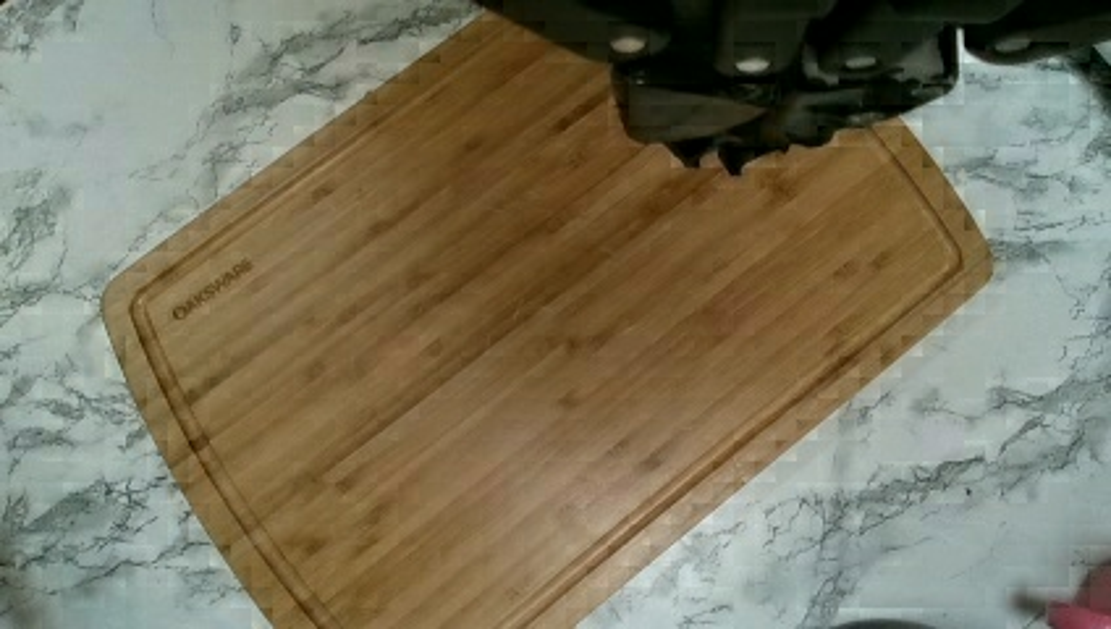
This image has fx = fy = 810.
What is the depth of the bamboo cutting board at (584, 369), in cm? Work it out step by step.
Real span ≈ 29.4 cm
Endpoints: (382, 87), (696, 524)
Apparent span = sqrt((696 - 382)^2 + (524 - 87)^2) = 538 px
Distance from the camera = focal length * real span / apparent span = 810 * 29.4 / 538 = 44.3 cm
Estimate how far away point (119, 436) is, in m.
0.430
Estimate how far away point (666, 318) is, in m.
0.425
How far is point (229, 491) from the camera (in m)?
0.416
